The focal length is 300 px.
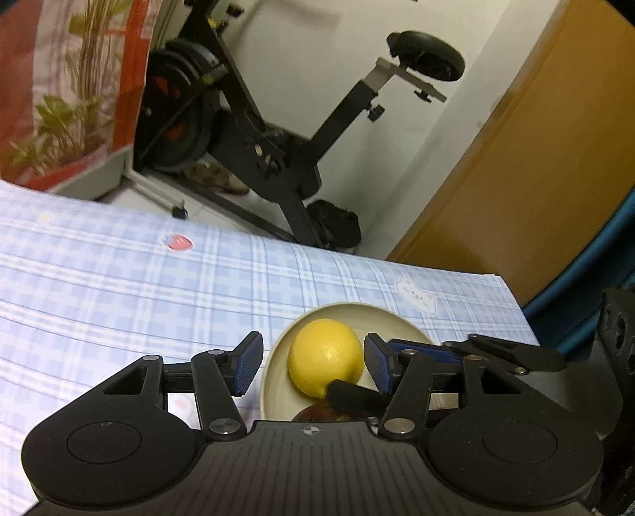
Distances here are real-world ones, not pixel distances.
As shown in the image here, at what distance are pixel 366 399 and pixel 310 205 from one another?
41.50 inches

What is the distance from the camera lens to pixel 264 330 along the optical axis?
0.244m

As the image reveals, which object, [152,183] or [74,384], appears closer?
[74,384]

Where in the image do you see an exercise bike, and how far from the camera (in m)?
(254, 131), 0.608 m

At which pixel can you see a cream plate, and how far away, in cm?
(401,322), 27.6 cm

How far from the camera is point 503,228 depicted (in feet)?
1.475

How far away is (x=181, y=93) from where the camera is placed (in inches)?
29.07

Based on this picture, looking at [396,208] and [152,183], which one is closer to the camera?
[152,183]

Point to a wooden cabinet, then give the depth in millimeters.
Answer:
(516,167), 379 millimeters

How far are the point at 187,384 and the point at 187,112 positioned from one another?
37.32 inches

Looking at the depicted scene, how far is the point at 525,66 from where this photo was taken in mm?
301

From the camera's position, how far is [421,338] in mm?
274

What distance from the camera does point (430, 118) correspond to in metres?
0.897

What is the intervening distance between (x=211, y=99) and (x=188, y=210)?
40.4 cm

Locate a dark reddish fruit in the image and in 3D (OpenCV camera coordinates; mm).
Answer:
[318, 414], at (4, 86, 159)

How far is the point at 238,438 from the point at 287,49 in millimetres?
1149

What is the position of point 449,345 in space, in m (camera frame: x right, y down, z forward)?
(0.096, 0.054, 0.186)

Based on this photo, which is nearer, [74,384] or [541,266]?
[74,384]

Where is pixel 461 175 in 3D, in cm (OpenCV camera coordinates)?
(25.0, -15.5, 43.2)

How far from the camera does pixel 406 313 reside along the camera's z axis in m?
0.326

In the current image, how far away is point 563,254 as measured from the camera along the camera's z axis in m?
0.426

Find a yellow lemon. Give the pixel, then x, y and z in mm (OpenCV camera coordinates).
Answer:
(324, 357), at (8, 59, 188)
